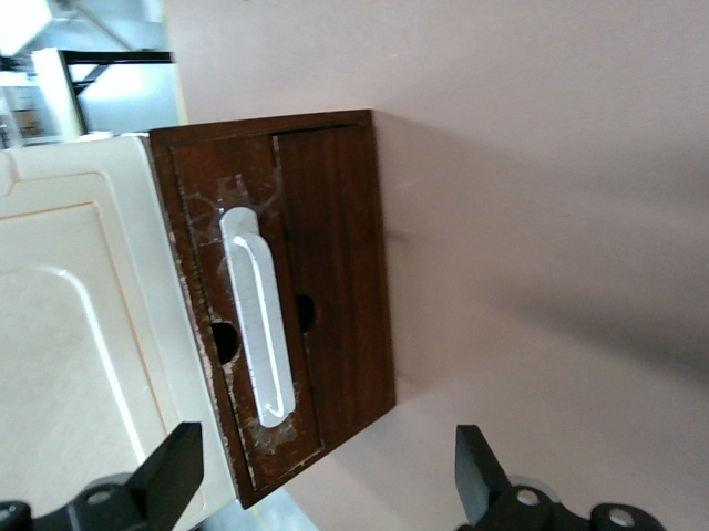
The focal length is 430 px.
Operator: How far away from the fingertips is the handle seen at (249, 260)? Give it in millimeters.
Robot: 212 mm.
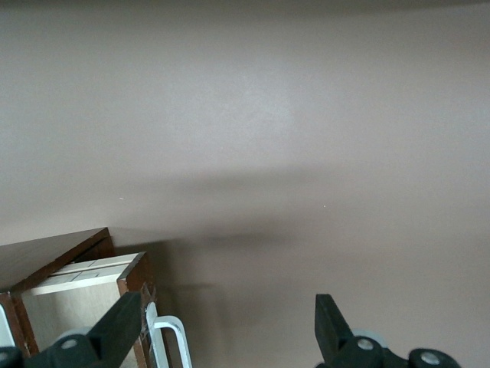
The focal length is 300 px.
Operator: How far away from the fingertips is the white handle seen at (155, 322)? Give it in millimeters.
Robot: 234 mm.
